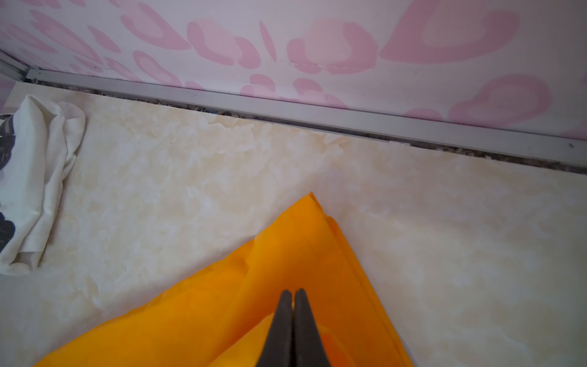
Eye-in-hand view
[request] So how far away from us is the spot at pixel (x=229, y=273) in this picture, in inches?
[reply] 7.7 in
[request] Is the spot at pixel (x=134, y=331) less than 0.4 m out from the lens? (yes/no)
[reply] yes
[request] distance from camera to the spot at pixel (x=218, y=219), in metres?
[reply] 0.214 m
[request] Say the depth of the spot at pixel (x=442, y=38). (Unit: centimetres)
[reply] 12.9 cm
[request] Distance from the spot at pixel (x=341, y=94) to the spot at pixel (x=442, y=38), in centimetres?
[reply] 8.5 cm
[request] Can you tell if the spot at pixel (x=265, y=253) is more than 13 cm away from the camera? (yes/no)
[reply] yes
